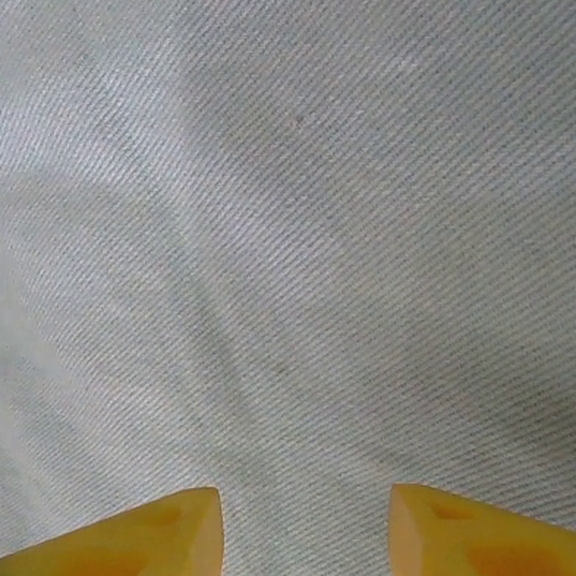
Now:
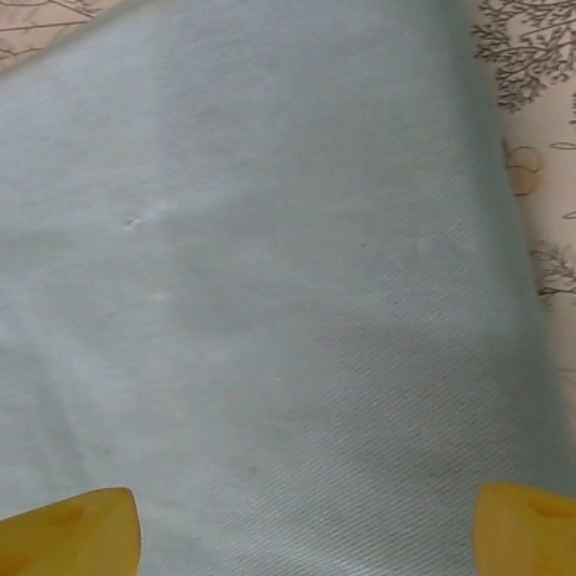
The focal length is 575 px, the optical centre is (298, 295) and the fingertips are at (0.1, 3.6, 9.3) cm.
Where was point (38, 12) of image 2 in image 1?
out of view
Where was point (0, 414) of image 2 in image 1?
[113, 303]
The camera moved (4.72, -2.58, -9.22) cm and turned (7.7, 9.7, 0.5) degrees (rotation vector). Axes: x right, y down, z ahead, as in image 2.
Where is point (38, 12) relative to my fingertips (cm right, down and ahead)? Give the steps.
Match in image 1: out of view, so can't triangulate
Depth by eye ≈ 24.0 cm
Right of the camera ≈ -11.0 cm
Down from the camera ≈ -12.0 cm
Offset = (right, down, depth) - fingertips = (-11.0, -12.0, 24.0) - (0.1, 3.6, 9.3) = (-11.1, -15.6, 14.7) cm
Between the fingers? no
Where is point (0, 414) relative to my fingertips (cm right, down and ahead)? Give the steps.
Match in image 1: (113, 303)
Lens distortion: small
With the camera's turn undone = (113, 303) rotated by (-7.7, -9.7, -0.5) degrees = (-4, 387)
Parallax in y = 387 - 414 = -27 px
Pixels from centre = 387 - 295 = 92 px
Depth = (focal length * move down - pixels from centre * move ahead) / parallax = (575 * (-2.58) - 92 * (-9.22)) / (-27) = (-1483.5 - (-848.24)) / (-27) = -635.26 / (-27) = 23.5 cm
Right of the camera ≈ -12.4 cm
Down from the camera ≈ 4.9 cm
Offset = (right, down, depth) - fingertips = (-12.4, 4.9, 23.5) - (0.1, 3.6, 9.3) = (-12.5, 1.3, 14.2) cm
Between the fingers? no
